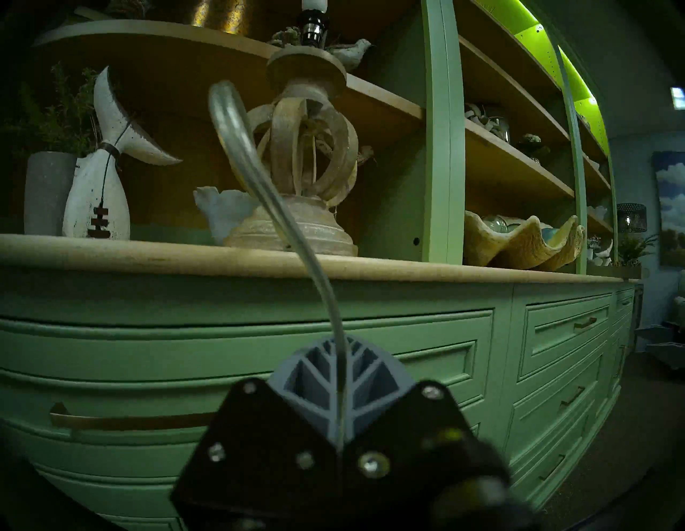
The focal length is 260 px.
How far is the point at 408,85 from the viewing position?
21.57 inches

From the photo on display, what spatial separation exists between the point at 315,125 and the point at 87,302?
10.49 inches

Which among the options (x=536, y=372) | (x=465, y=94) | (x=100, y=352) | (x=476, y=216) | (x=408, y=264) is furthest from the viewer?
(x=465, y=94)

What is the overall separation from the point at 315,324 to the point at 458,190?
441 mm

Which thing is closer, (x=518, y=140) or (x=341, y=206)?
(x=341, y=206)

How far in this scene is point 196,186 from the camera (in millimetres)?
544

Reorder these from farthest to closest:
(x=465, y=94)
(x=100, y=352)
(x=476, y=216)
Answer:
1. (x=465, y=94)
2. (x=476, y=216)
3. (x=100, y=352)

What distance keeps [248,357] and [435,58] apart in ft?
2.13

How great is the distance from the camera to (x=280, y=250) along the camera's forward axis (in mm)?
211

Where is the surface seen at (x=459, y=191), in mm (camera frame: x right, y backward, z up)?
(243, -518, 155)

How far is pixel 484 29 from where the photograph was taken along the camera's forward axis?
0.71m

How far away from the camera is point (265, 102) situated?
18.43 inches

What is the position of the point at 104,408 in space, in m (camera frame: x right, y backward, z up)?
(-0.173, -0.150, -0.103)

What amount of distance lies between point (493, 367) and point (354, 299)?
0.28 m

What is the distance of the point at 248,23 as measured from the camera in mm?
431

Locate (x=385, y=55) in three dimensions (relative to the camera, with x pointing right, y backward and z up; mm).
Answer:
(117, -620, 562)

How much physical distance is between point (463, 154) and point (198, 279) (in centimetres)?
55.7

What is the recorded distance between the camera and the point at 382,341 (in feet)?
0.87

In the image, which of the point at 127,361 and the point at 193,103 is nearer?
the point at 127,361

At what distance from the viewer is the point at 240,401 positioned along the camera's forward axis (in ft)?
0.23

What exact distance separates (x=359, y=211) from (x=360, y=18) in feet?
1.76

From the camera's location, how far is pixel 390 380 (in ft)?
0.28

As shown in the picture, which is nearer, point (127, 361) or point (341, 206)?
point (127, 361)
